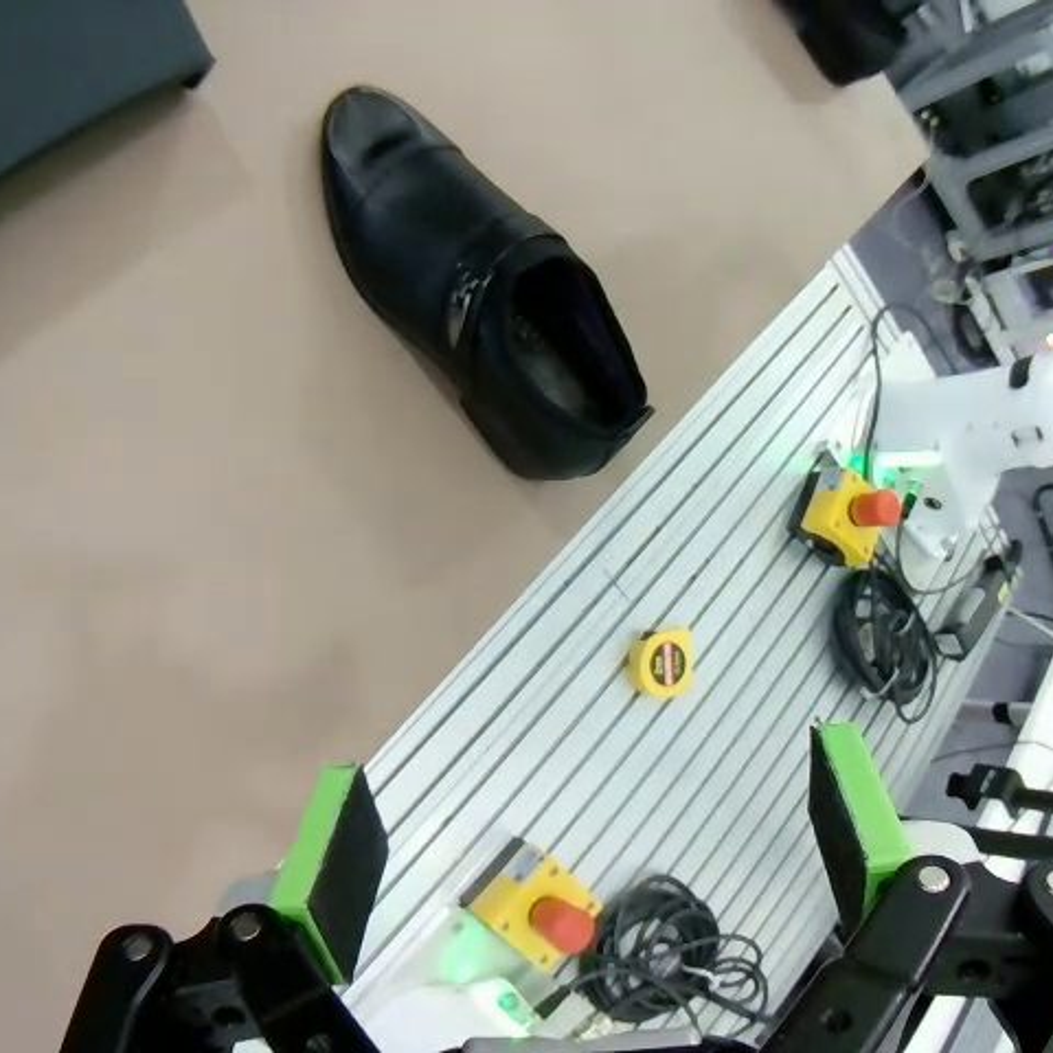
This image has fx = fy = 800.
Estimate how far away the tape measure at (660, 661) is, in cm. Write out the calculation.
Real size ≈ 6.0 cm
Edges: (660, 630), (660, 698)
Apparent size = 698 − 630 = 68 px
Depth = focal length × real size ÷ apparent size = 800 × 6.0 ÷ 68 = 70.6 cm
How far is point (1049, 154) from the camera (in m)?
2.07
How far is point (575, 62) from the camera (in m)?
0.53
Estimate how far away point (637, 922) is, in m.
0.66
